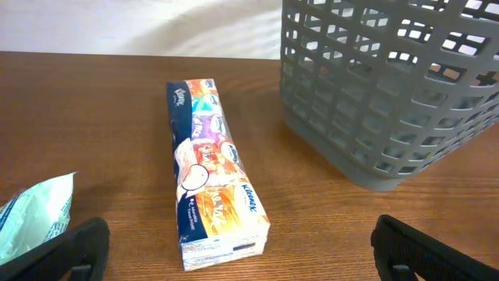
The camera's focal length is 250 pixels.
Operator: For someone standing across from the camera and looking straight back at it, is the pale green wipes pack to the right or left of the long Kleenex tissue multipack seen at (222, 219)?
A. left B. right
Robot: B
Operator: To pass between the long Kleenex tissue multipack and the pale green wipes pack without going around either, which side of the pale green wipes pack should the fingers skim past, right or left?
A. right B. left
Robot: A
